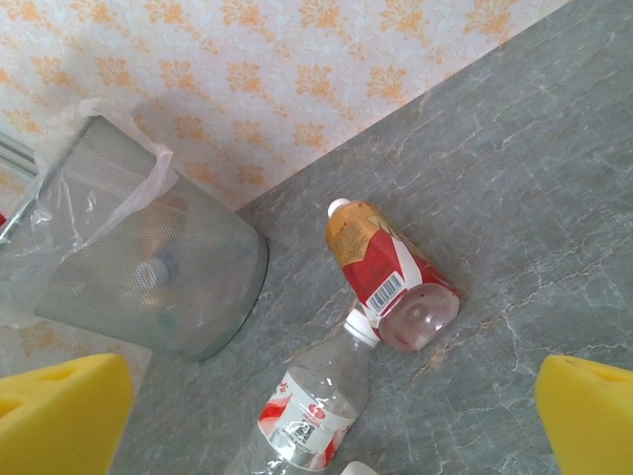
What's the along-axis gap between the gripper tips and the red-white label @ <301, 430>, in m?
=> approx. 0.136 meters
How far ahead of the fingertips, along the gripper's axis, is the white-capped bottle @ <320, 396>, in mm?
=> approx. 150 millimeters
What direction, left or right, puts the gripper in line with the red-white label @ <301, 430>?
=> left
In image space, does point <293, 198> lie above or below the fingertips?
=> above
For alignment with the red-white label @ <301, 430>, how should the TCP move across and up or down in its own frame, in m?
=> 0.023 meters left / 0.201 meters down
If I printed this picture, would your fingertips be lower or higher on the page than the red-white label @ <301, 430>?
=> higher
